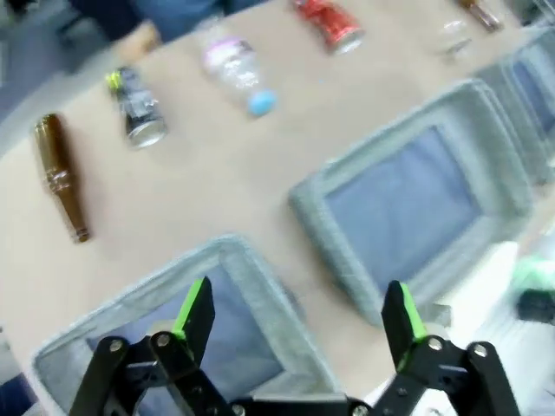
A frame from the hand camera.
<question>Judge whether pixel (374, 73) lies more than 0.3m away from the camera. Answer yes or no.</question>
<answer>Yes.</answer>
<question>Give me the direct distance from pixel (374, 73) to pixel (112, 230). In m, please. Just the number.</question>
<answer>0.446</answer>
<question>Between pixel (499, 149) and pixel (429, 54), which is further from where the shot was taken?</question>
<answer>pixel (429, 54)</answer>
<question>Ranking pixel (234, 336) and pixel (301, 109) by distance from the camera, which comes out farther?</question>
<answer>pixel (301, 109)</answer>
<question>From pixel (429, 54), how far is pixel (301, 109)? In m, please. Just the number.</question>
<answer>0.270</answer>
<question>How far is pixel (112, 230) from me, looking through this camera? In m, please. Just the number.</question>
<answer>0.380</answer>
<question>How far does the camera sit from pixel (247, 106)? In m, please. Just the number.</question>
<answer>0.419</answer>
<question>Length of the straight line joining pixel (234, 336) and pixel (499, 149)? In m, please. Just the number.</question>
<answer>0.433</answer>
